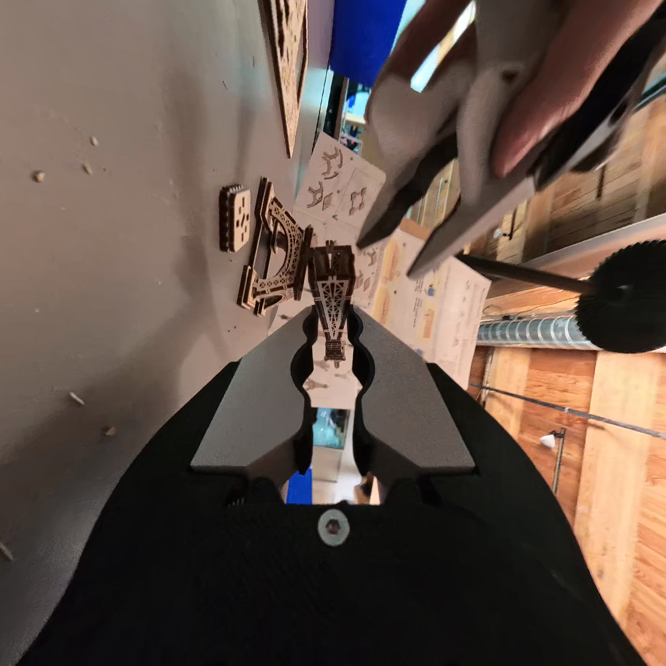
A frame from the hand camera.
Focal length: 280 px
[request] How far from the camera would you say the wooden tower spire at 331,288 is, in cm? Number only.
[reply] 12.0
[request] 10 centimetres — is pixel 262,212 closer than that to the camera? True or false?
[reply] False.
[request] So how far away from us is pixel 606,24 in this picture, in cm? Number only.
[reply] 9.1
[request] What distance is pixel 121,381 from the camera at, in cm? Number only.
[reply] 7.4
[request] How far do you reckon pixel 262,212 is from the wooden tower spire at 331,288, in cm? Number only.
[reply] 9.7
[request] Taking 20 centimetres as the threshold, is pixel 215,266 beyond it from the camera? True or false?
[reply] False.
